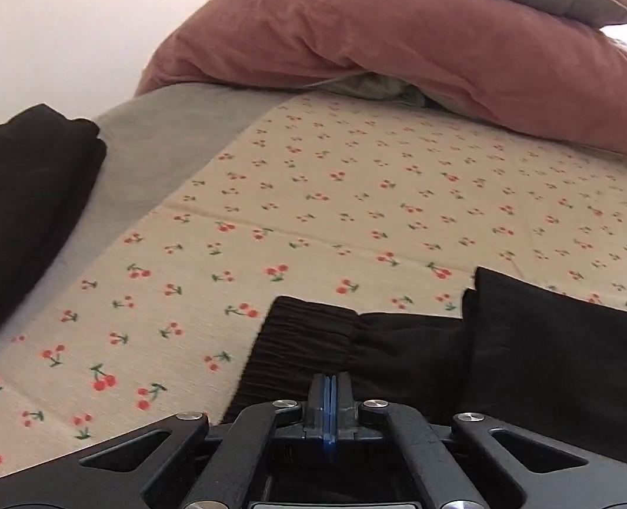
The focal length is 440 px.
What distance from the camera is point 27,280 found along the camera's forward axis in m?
0.245

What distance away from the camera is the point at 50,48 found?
96.0 cm

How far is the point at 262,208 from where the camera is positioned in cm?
35.1

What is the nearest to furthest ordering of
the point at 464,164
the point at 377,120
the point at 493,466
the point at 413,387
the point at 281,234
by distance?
1. the point at 493,466
2. the point at 413,387
3. the point at 281,234
4. the point at 464,164
5. the point at 377,120

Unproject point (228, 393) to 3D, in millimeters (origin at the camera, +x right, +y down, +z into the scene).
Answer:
(-42, 68, 206)

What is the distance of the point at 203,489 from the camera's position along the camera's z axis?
6.2 centimetres

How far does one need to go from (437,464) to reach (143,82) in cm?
74.6

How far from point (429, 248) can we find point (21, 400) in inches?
11.11

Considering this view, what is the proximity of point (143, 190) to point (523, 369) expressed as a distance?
32.8 centimetres

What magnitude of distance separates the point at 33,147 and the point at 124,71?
3.744 feet

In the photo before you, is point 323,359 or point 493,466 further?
point 323,359

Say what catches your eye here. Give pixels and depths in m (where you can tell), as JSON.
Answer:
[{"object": "waistband", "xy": [301, 341], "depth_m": 0.179}, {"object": "pants", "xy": [601, 388]}, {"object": "pink duvet", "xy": [454, 65], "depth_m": 0.513}]

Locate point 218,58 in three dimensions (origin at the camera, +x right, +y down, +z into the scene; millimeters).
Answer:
(-143, -290, 597)

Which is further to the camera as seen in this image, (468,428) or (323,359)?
(323,359)

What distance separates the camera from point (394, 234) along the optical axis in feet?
1.071

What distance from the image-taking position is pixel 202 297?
26.0 cm

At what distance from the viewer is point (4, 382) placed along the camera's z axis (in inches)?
7.44

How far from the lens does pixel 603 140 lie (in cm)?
49.0
